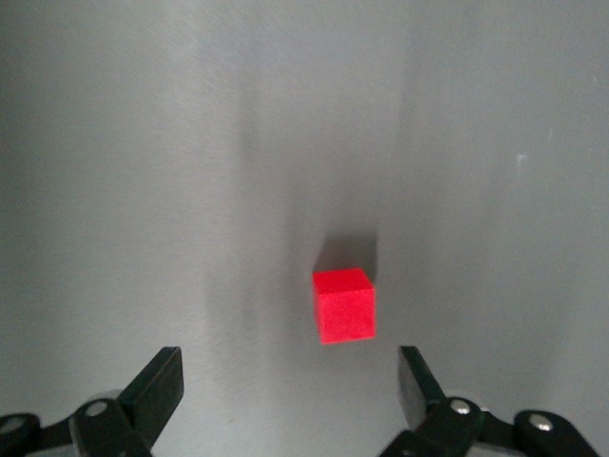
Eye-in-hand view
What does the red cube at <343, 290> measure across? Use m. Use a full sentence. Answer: The width of the red cube at <343, 290> is 0.037 m.
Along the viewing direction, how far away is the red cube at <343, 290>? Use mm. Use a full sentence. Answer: The camera is separated from the red cube at <343, 290> by 229 mm.
